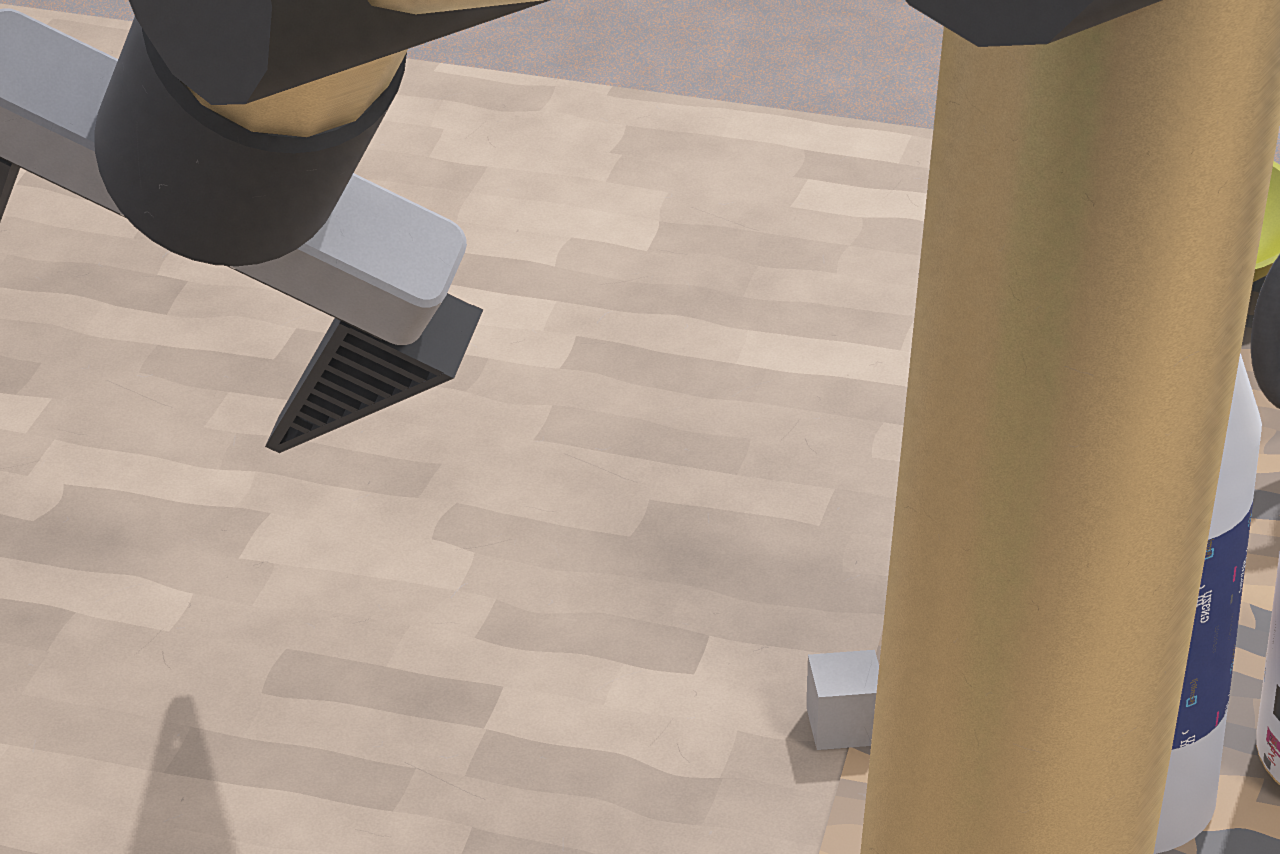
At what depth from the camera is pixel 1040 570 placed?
666 millimetres

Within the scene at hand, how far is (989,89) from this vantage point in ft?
2.01

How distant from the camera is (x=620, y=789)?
105.5cm

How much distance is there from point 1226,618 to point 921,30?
2.08 m

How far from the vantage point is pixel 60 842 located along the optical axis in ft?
3.40

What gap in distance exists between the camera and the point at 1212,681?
39.37 inches

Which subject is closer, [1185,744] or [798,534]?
[1185,744]

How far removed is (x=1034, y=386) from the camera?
2.105 ft

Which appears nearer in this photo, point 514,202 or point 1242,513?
point 1242,513

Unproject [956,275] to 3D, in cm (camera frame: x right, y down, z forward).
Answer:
(5.9, -2.8, 64.0)

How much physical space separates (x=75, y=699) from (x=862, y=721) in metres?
0.25

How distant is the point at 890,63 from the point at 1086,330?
93.30 inches

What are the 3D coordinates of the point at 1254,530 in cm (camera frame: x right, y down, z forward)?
(20.7, 3.5, 116.2)

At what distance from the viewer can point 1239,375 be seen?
95.5 cm

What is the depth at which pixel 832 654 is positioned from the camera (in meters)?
1.07

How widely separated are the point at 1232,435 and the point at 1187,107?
1.186 feet

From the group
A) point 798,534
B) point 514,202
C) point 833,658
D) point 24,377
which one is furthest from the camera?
point 514,202

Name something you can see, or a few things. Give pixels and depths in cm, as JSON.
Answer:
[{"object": "block", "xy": [842, 698], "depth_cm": 105.8}]
